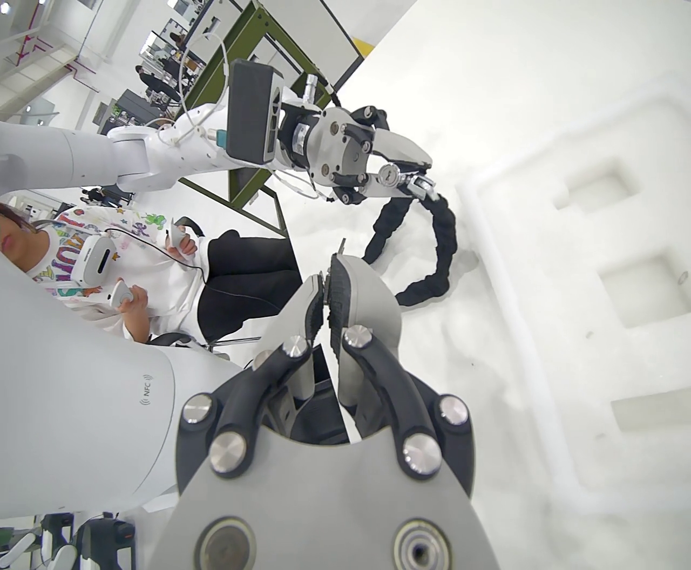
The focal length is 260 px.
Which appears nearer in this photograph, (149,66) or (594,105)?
(594,105)

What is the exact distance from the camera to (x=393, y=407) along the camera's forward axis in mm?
67

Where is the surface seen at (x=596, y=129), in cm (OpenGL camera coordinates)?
(23.6, 12.8, -20.1)

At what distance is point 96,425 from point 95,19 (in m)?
6.98

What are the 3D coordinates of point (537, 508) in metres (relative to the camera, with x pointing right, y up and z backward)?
(0.176, -0.196, -0.191)

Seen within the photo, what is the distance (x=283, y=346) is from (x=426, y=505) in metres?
0.06

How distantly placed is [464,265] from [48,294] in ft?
1.58

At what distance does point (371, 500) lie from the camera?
0.05 m

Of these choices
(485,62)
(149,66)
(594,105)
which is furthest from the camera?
(149,66)

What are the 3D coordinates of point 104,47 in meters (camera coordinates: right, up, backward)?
(-4.071, 4.124, -4.260)

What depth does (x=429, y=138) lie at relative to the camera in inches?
14.74

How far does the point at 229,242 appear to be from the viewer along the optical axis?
0.92m

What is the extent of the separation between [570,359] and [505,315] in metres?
0.06

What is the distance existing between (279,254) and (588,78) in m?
0.79

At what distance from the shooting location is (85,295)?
0.70 m

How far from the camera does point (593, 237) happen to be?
0.19 meters

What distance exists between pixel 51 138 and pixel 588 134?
1.913 feet

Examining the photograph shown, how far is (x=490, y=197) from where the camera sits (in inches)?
10.06

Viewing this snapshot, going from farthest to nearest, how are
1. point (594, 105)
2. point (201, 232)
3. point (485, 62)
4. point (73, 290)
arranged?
point (201, 232)
point (73, 290)
point (485, 62)
point (594, 105)

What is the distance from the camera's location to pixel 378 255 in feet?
1.23

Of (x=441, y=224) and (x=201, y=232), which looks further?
(x=201, y=232)

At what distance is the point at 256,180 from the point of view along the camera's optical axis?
111.8 centimetres

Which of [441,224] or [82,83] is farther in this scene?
[82,83]
